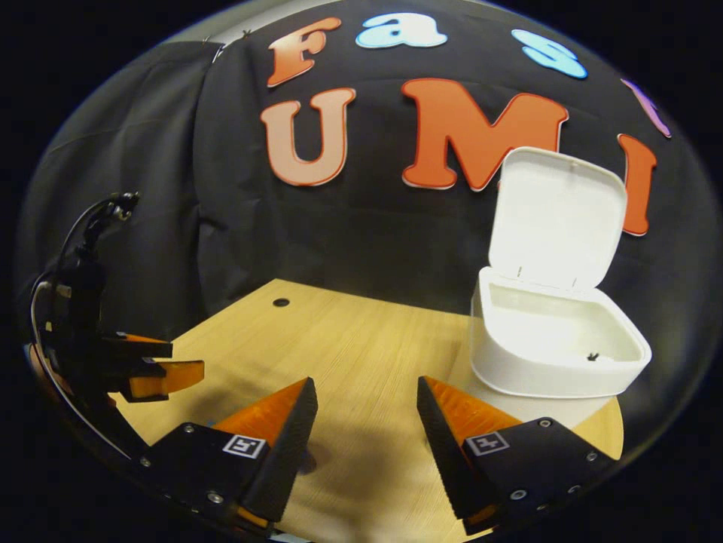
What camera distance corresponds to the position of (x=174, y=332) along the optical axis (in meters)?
0.606

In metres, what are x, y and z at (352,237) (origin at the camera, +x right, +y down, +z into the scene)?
(-0.021, -0.093, 0.584)

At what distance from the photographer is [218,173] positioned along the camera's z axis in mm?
486

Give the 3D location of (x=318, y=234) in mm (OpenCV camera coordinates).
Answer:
(-110, -107, 610)

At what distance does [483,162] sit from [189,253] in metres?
0.742

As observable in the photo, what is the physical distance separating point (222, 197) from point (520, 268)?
2.165 feet

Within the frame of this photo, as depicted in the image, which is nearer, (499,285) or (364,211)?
(499,285)

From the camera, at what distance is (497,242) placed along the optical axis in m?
0.273

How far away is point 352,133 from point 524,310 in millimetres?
497

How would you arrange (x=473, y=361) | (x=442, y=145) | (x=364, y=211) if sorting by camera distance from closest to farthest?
(x=473, y=361) → (x=442, y=145) → (x=364, y=211)

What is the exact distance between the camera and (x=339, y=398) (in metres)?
0.343

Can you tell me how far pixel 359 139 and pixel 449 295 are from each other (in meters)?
0.468

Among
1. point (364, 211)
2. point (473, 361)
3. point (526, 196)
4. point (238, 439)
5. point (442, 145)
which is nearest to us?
point (238, 439)

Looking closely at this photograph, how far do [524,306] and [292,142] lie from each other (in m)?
0.607

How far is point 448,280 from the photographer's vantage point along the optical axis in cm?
56.0

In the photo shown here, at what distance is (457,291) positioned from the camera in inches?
22.27

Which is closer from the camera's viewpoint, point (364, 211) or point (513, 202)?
point (513, 202)

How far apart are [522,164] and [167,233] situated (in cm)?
76.2

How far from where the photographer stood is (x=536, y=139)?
30.3 cm

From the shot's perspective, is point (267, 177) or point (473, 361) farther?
point (267, 177)

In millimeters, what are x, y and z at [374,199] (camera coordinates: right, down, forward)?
(29, -180, 509)

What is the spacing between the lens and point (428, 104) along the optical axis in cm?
34.4

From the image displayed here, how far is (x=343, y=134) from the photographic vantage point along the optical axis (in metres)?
0.439
